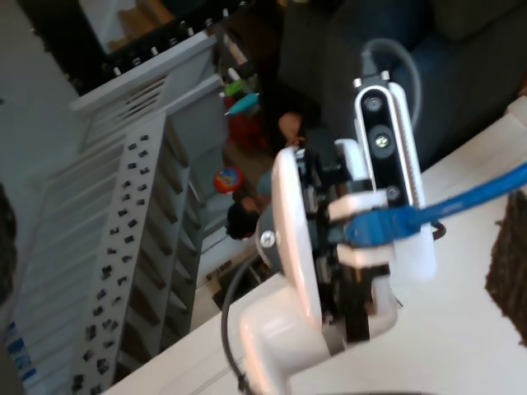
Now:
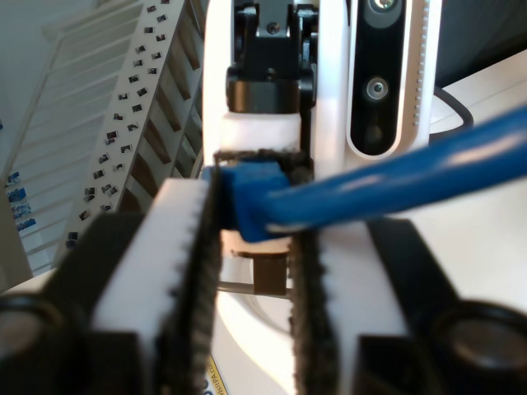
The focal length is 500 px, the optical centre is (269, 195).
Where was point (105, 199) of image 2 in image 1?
[107, 335]
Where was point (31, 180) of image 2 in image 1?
[30, 329]
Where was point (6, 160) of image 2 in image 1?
[3, 312]
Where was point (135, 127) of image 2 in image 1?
[129, 258]
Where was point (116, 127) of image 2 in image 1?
[110, 261]
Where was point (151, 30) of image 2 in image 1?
[134, 165]
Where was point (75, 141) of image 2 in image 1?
[71, 282]
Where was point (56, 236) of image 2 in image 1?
[60, 383]
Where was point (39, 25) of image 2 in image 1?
[26, 178]
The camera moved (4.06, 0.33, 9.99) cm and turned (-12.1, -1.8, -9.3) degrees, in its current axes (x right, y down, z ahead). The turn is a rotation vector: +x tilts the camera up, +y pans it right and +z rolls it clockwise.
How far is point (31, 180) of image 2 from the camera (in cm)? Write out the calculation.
In image 1: (30, 329)
Lens distortion: small
With the camera's turn undone = (30, 329) rotated by (12.1, 1.8, 9.3) degrees = (45, 183)
Disparity in x = 45 - 31 = 14 px
Pixels from centre = 45 - 269 = -224 px
Depth = (focal length * move right - pixels from centre * move ahead) / disparity = (500 * 4.06 - (-224) * 9.99) / 14 = (2030 - (-2237.76)) / 14 = 4267.76 / 14 = 304.8 cm
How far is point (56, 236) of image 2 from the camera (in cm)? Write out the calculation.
In image 1: (60, 383)
Lens distortion: small
With the camera's turn undone = (60, 383) rotated by (12.1, 1.8, 9.3) degrees = (70, 237)
Disparity in x = 70 - 56 = 14 px
Pixels from centre = 70 - 269 = -199 px
Depth = (focal length * move right - pixels from centre * move ahead) / disparity = (500 * 4.06 - (-199) * 9.99) / 14 = (2030 - (-1988.01)) / 14 = 4018.01 / 14 = 287.0 cm
